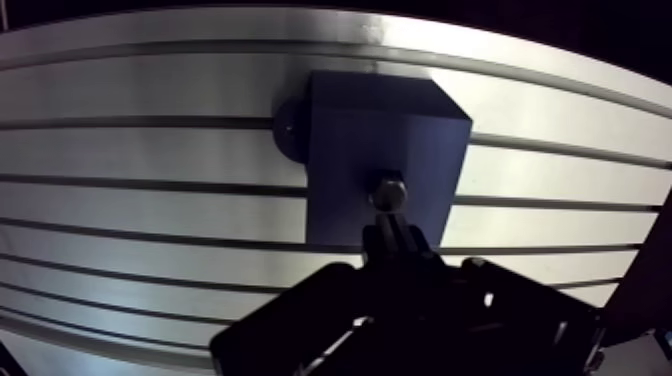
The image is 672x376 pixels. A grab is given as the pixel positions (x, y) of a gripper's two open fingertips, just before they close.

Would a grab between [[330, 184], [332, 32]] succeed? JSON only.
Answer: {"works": false, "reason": "finger_hits_object"}

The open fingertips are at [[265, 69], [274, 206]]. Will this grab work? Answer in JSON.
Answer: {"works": false, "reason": "misses"}

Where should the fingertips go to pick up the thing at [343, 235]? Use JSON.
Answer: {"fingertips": [[381, 215], [390, 67]]}

